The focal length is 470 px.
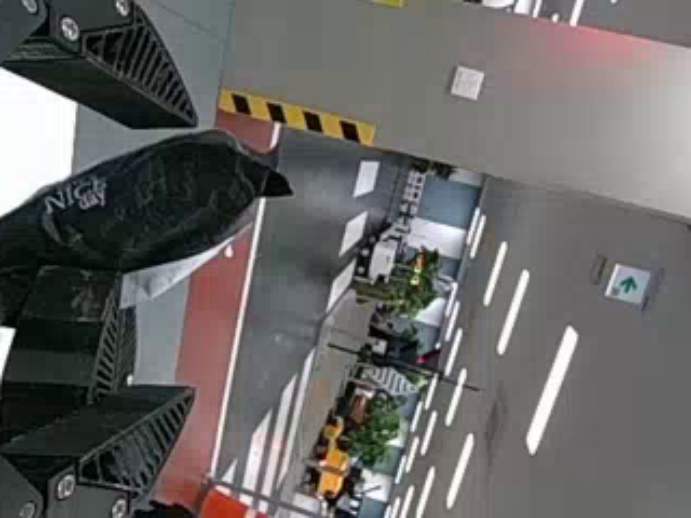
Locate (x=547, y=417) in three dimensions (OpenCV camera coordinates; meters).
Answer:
(1.837, 1.446, 4.164)

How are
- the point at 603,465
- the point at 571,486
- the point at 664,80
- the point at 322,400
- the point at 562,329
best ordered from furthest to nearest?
the point at 322,400, the point at 562,329, the point at 571,486, the point at 603,465, the point at 664,80

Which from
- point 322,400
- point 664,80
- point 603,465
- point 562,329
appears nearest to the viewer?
point 664,80

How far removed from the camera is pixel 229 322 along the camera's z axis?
131.26 inches

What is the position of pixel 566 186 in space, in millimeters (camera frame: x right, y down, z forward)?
(993, -325, 2048)

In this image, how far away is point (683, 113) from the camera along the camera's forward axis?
1.905 m

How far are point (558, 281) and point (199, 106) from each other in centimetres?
405.5

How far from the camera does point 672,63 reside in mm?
1886

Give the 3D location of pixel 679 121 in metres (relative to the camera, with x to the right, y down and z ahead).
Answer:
(1.424, -0.587, 1.915)

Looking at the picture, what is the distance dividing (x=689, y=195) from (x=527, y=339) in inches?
142.14

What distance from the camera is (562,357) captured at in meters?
4.106

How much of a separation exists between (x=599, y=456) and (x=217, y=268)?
114.54 inches

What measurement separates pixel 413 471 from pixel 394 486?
62.2cm

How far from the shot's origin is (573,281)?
434.6 centimetres

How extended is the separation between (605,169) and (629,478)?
189.8 cm

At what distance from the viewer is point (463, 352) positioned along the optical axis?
24.625 ft

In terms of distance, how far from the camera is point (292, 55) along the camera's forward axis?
7.155ft

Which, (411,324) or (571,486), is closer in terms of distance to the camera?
(571,486)

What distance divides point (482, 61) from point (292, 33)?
2.880 ft

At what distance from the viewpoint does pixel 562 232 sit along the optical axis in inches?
199.71

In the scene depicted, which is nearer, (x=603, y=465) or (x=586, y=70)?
(x=586, y=70)

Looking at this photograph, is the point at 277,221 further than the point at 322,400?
No

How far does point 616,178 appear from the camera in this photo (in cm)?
200.0
